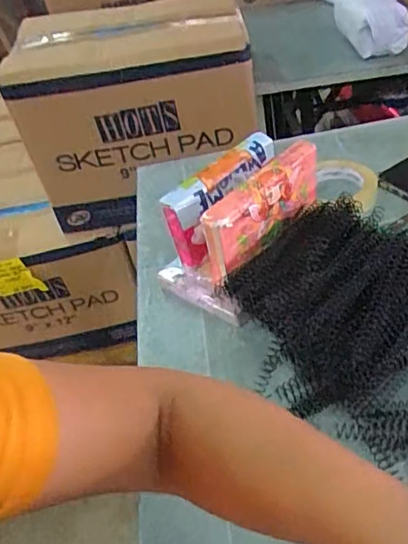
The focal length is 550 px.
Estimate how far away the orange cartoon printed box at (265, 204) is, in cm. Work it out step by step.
Edges: (207, 252), (316, 154)
True size ≈ 14.9 cm
Apparent size = √((316 − 207)² + (252 − 154)²) = 147 px
Distance from the camera = focal length × true size / apparent size = 550 × 14.9 / 147 = 55.7 cm
